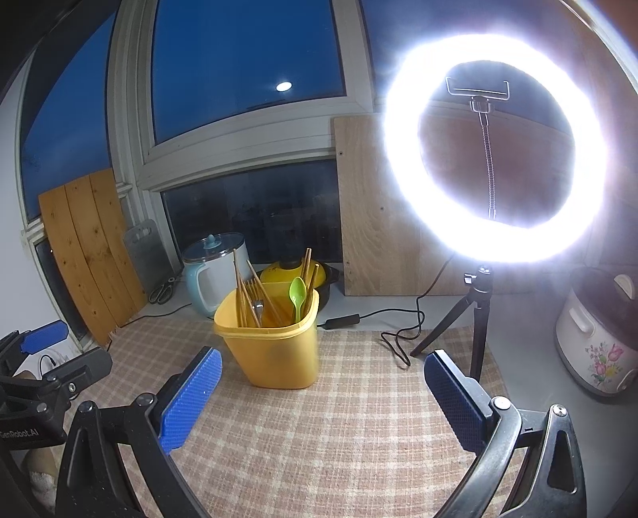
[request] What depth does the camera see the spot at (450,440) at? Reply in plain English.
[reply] It's roughly 24.6 cm from the lens.
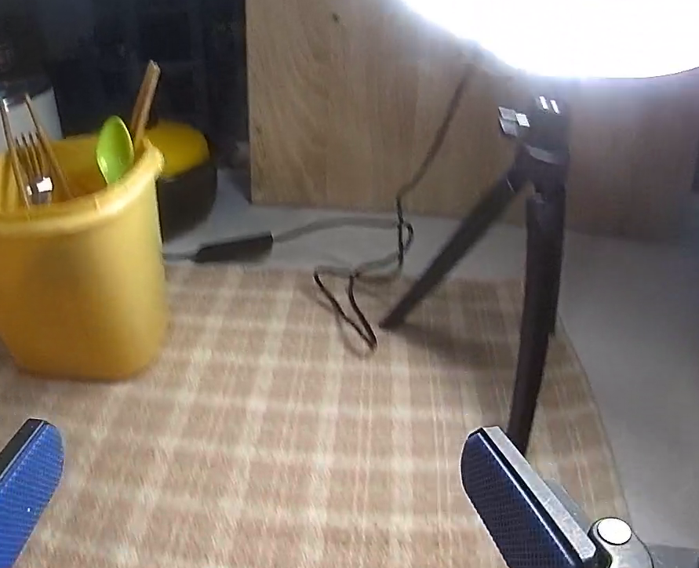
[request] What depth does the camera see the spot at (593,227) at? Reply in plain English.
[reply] It's roughly 53.4 cm from the lens.
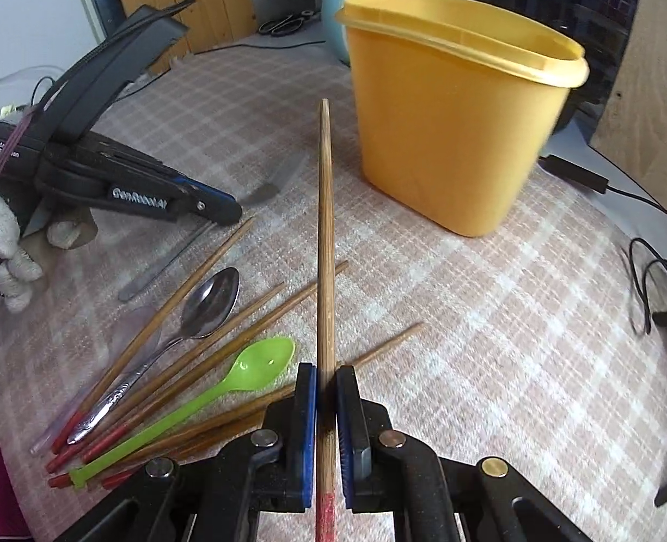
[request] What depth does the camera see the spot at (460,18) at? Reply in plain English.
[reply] It's roughly 18.2 cm from the lens.
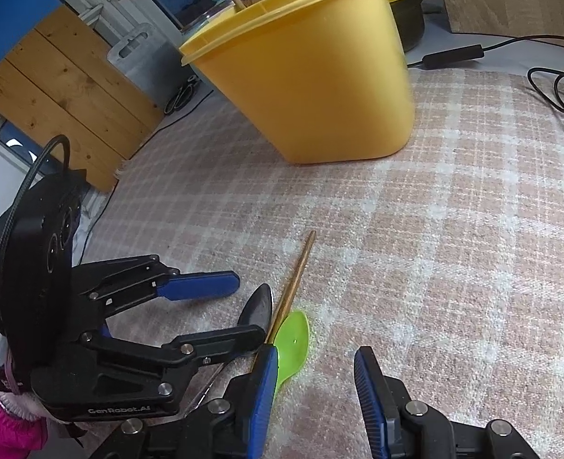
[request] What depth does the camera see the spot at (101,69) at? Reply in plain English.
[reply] It's roughly 49.4 cm from the lens.
